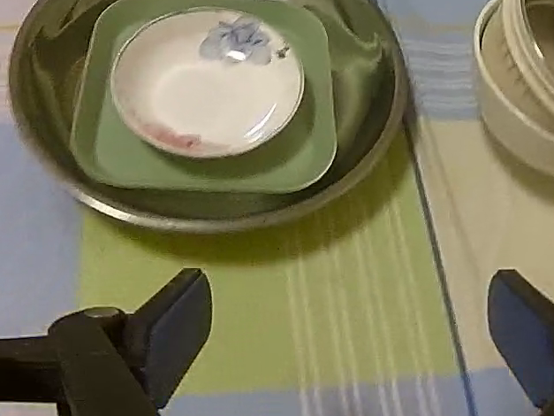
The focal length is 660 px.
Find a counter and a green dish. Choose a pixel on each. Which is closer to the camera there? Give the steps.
Counter: pixel (279, 331), depth ≈ 28.7 cm
Green dish: pixel (314, 127), depth ≈ 35.4 cm
Comparison: 28.7 < 35.4
Closer to the camera: counter
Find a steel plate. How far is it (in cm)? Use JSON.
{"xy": [51, 99], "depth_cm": 31.4}
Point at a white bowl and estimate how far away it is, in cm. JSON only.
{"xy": [544, 136], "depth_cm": 29.9}
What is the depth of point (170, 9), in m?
0.38
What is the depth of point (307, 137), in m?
0.35
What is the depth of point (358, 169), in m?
0.31
